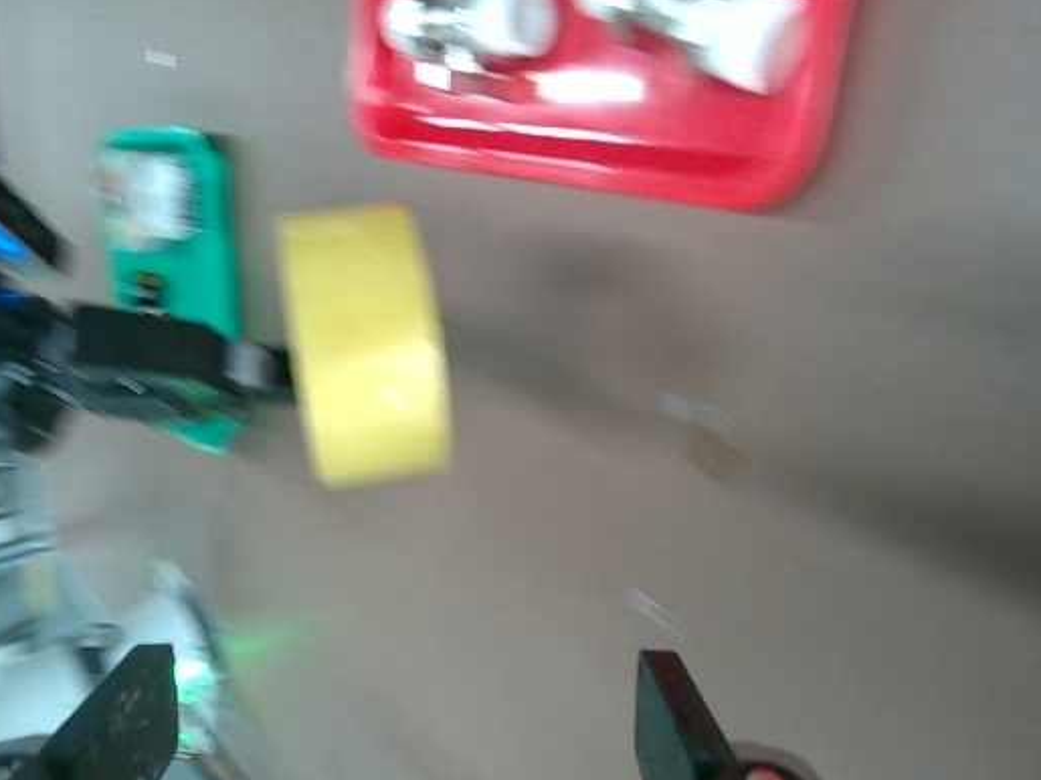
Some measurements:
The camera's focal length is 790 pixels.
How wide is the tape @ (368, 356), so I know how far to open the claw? about 5.9 cm
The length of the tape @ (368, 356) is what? about 11.6 cm
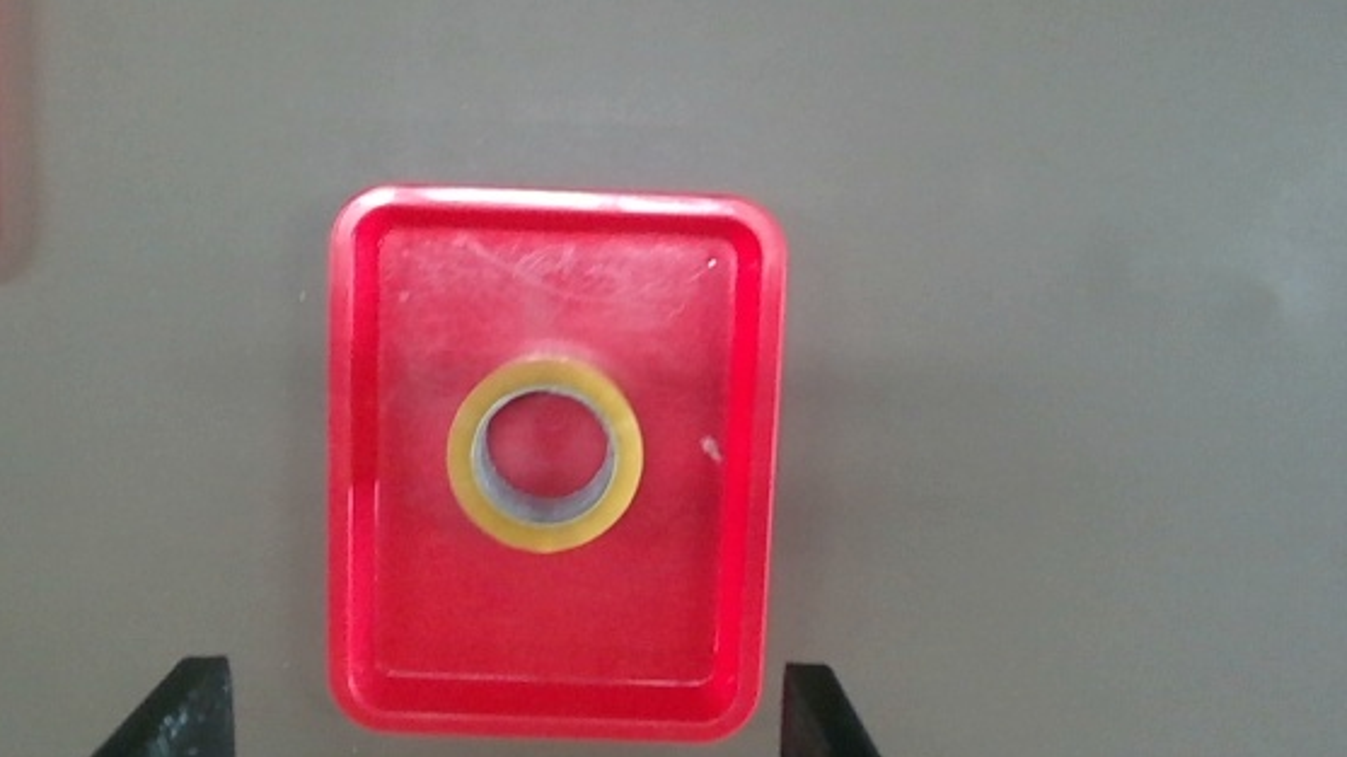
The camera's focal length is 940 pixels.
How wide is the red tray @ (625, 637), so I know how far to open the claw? about 26.3 cm
